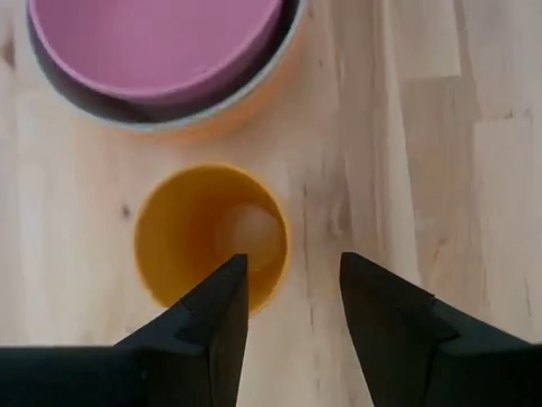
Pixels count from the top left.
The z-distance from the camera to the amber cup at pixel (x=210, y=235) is 269 mm.
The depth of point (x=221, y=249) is 277 mm.
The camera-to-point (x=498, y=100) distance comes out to 260 mm.
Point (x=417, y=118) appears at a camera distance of 266 mm.
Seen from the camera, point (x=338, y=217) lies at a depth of 269 mm.
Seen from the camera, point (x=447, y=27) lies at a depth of 267 mm.
